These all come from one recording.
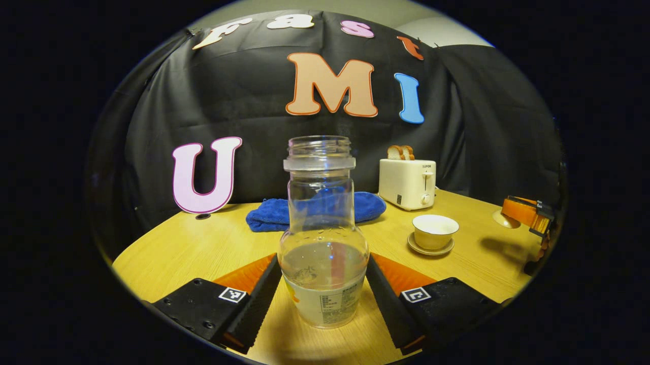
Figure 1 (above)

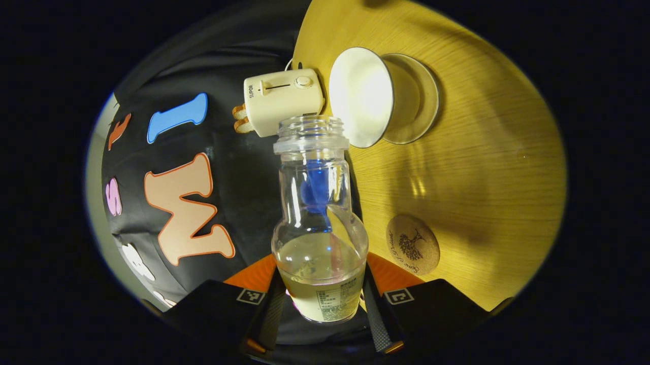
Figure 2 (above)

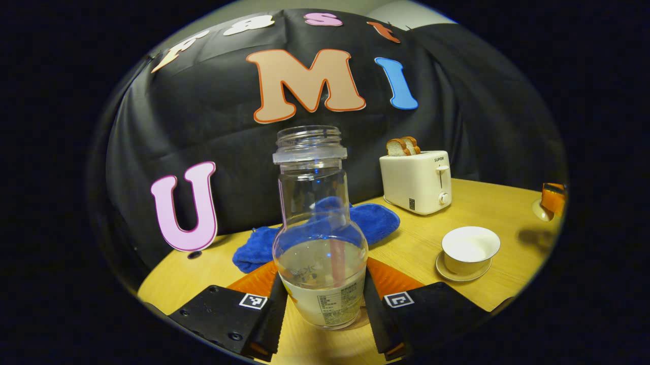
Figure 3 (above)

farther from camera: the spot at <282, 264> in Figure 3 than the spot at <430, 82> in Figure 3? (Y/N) N
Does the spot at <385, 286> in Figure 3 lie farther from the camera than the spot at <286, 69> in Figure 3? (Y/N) N
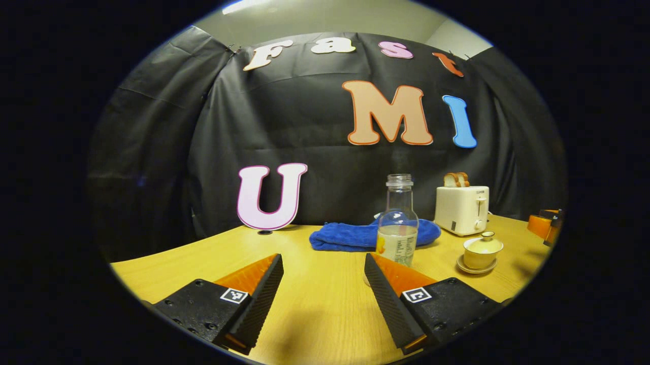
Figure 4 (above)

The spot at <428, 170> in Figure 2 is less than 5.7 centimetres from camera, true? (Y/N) N
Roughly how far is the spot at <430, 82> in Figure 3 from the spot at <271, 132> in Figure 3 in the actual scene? 87.2 centimetres
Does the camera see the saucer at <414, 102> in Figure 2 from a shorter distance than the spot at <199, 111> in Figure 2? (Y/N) Y
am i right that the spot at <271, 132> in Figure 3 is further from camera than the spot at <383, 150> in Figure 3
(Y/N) N
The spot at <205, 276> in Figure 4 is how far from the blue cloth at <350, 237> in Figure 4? 35.0 centimetres
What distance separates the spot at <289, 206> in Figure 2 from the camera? 8.6 centimetres
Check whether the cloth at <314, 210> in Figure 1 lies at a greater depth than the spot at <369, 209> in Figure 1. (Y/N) N
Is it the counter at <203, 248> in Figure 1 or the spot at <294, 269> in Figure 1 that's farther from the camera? The counter at <203, 248> in Figure 1
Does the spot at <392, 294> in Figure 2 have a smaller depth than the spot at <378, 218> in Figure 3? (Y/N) Y
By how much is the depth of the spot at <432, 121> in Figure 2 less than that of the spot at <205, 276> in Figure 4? 8.9 centimetres
